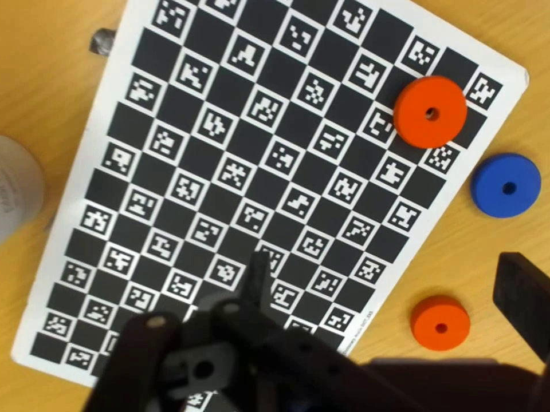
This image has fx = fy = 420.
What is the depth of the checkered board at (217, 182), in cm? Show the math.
Real span ≈ 19.9 cm
Endpoints: (82, 138), (417, 249)
Apparent span = √((417 - 82)² + (249 - 138)²) = 353 px
Depth = focal length · real span / apparent span = 420 · 19.9 / 353 = 23.7 cm
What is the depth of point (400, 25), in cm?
21.0
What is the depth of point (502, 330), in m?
0.28
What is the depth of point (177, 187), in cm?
23.6
